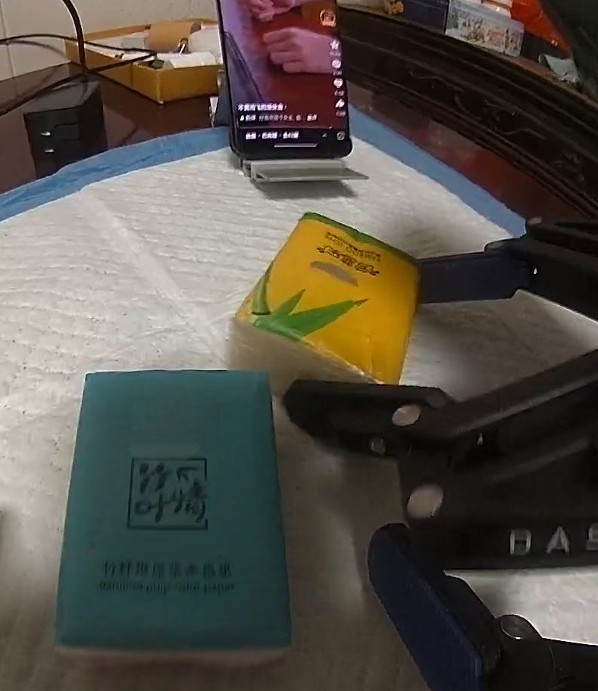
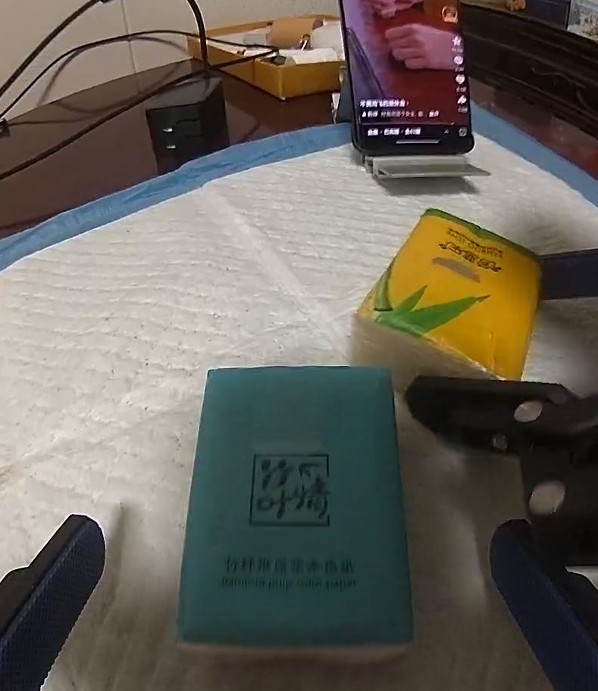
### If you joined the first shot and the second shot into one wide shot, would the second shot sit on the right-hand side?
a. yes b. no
b.

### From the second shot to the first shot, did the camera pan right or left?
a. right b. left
a.

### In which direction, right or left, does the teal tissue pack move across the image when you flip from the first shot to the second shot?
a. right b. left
a.

